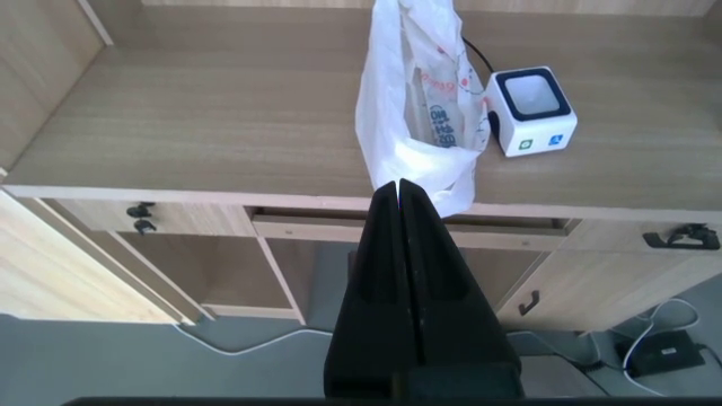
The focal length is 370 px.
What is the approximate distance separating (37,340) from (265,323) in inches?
26.02

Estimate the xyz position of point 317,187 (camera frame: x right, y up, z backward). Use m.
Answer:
(-0.055, 0.030, -0.500)

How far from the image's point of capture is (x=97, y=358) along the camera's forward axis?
1073mm

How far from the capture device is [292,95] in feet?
1.990

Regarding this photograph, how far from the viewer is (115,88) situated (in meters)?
0.618

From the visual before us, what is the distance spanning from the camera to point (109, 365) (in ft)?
3.480

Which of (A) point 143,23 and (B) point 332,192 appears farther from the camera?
(A) point 143,23

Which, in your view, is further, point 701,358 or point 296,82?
point 701,358

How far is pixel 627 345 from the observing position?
41.54 inches

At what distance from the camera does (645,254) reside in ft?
1.992

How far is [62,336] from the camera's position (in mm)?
1108

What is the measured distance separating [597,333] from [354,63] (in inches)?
39.92

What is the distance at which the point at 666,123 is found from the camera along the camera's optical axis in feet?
1.894

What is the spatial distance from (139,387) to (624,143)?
49.12 inches

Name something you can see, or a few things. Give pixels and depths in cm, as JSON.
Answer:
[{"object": "shopping bag", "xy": [417, 102], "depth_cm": 59.5}]

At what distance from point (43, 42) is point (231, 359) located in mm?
853

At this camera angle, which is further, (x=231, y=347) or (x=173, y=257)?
(x=231, y=347)

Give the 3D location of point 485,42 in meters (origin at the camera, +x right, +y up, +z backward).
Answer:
(0.235, 0.313, -0.693)
